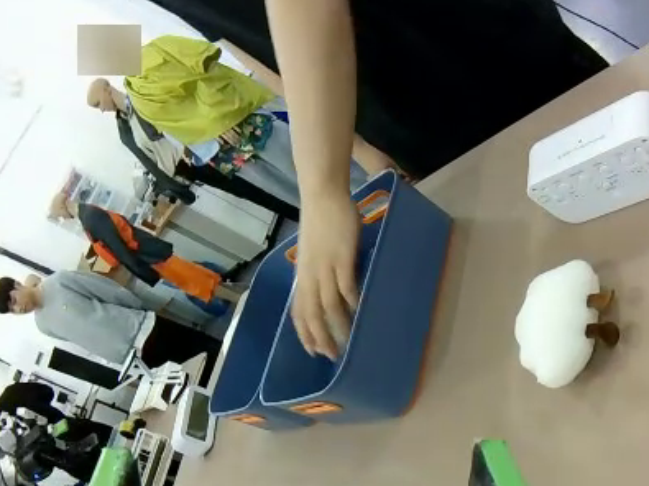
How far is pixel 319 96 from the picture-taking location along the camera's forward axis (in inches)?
23.62

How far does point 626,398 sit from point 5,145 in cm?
526.2

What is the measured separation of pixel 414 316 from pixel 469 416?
13.5 centimetres

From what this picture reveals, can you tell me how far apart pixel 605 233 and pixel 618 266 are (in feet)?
0.128

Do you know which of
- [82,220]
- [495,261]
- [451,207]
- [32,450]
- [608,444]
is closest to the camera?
[608,444]

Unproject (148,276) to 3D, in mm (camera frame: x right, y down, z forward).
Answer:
(-1198, 217, 3952)

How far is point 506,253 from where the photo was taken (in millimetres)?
569

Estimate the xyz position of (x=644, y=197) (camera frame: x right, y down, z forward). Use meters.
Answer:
(0.254, -0.040, 0.429)

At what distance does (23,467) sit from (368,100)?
961 millimetres

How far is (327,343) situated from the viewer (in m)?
0.609

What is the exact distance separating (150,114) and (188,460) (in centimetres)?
145.6

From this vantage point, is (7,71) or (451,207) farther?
(7,71)

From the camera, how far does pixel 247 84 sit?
7.173 feet

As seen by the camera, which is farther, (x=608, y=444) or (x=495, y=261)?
(x=495, y=261)

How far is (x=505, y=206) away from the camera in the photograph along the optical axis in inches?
23.87

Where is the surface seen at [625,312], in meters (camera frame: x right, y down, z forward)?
(0.224, 0.049, 0.405)

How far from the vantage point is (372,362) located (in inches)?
22.14

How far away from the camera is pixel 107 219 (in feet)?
12.291

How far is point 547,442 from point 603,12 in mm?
2094

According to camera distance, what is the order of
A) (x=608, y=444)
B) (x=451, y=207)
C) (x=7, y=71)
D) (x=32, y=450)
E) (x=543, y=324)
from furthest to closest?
1. (x=7, y=71)
2. (x=32, y=450)
3. (x=451, y=207)
4. (x=543, y=324)
5. (x=608, y=444)

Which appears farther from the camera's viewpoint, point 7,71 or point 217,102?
point 7,71

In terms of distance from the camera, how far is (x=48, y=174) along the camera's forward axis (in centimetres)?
476.5

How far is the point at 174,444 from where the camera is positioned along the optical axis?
1081mm
